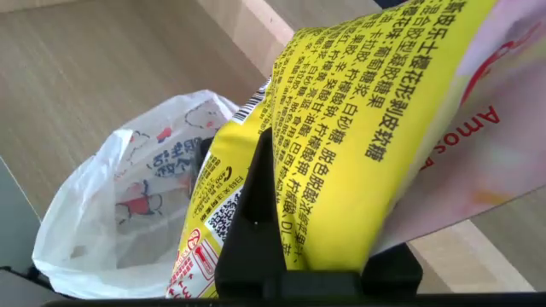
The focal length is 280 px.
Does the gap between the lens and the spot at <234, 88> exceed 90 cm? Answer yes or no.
no
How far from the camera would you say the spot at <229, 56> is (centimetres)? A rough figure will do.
Approximately 61 cm.
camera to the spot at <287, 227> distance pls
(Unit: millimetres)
70 mm.
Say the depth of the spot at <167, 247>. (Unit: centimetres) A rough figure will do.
Close to 39 cm.
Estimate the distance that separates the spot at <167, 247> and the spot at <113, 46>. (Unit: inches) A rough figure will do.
Roughly 16 in.
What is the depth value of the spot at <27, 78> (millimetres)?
Around 451 mm.
